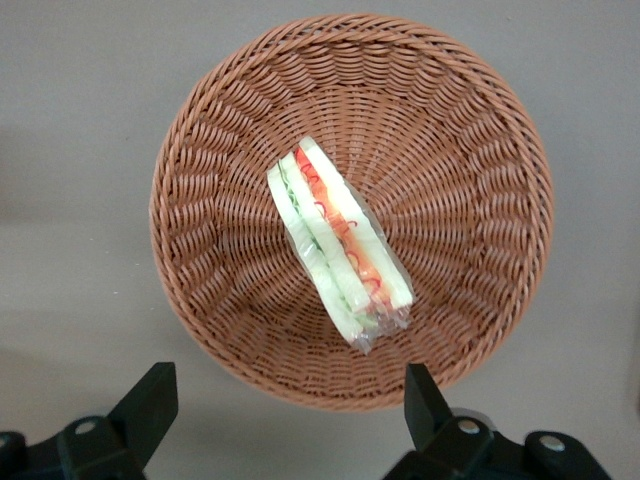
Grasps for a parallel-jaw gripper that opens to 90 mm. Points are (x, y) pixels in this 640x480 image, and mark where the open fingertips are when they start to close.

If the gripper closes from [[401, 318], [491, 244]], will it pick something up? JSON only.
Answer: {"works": false, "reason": "finger_hits_object"}

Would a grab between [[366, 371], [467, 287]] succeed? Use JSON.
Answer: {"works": false, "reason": "misses"}

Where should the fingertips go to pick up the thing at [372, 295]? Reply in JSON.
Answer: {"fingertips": [[307, 307], [410, 240]]}

